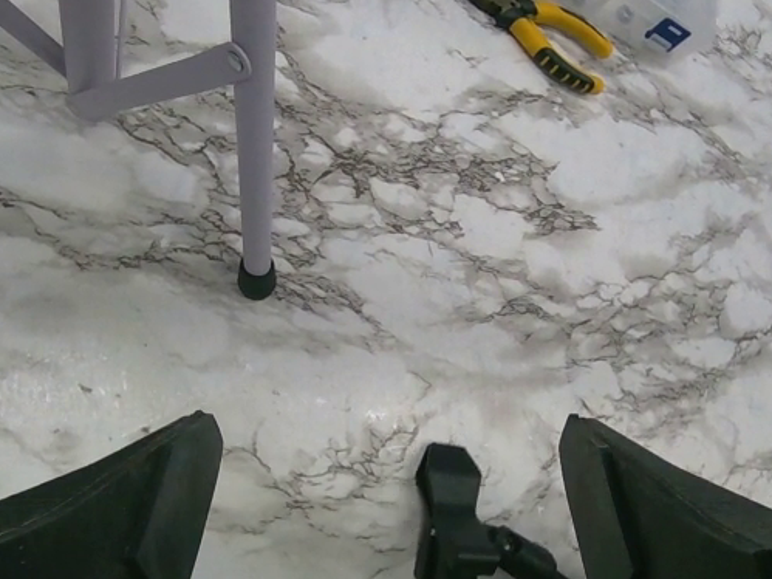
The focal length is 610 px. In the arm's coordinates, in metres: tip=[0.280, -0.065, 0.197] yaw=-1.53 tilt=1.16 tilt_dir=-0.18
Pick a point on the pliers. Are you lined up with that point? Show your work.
Pliers: at (515, 13)
Going straight down, the gripper lands at: (240, 467)
Offset right in the picture ≈ 0.168 m
Offset up in the picture ≈ 0.325 m
Picture right, in the arm's axes = (cos(yaw), sin(yaw)) = (cos(-1.53), sin(-1.53)) = (0.041, -0.999)
Picture up, in the arm's axes = (-sin(yaw), cos(yaw)) = (0.999, 0.041)
Move = offset right * picture right + offset up * picture up = 0.168 * (0.041, -0.999) + 0.325 * (0.999, 0.041) = (0.332, -0.155) m
New position = tip + move = (0.280, -0.065) + (0.332, -0.155) = (0.612, -0.220) m
Distance to move = sqrt(0.332^2 + (-0.155)^2) = 0.366 m
Lined up (within 0.02 m)? 0.366 >= 0.02, so no
